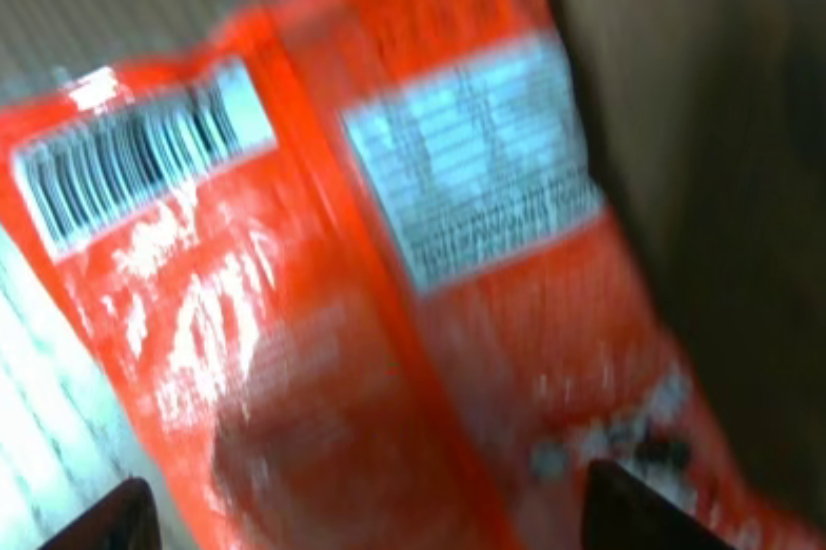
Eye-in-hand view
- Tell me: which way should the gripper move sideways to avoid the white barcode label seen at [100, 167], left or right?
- Right.
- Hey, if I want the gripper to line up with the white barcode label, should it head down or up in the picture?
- Up.
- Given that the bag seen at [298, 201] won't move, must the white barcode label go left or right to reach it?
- Right.
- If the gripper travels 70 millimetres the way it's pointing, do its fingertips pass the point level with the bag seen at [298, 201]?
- Yes.
